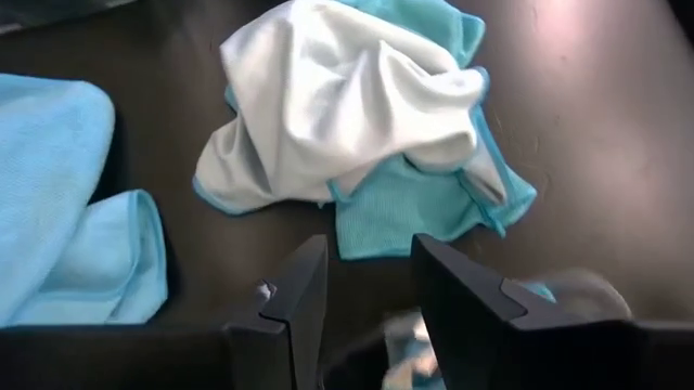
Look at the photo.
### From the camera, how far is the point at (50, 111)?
Roughly 22.6 cm

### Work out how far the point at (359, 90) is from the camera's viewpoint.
Roughly 20.8 cm

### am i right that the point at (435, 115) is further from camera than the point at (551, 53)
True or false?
False

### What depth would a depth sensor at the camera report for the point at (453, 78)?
Roughly 24.7 cm

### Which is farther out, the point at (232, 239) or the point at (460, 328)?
The point at (232, 239)

